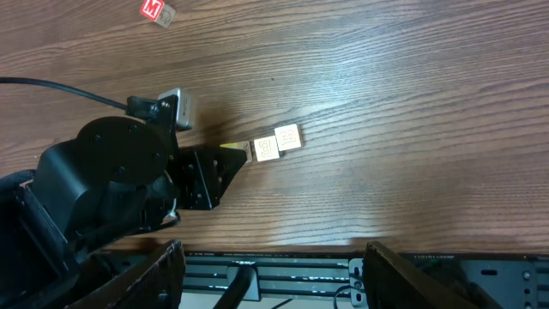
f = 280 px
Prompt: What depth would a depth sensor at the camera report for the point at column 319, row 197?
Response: Depth: 38.5 cm.

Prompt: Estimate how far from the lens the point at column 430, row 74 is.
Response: About 33.7 cm from the camera.

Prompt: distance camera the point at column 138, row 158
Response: Its depth is about 19.0 cm.

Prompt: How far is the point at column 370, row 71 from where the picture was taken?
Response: I'd say 35.4 cm.

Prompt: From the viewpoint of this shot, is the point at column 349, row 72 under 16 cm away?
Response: no

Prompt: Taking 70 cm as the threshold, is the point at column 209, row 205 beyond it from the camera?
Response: no

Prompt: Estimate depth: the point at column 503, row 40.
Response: 31.5 cm or so.

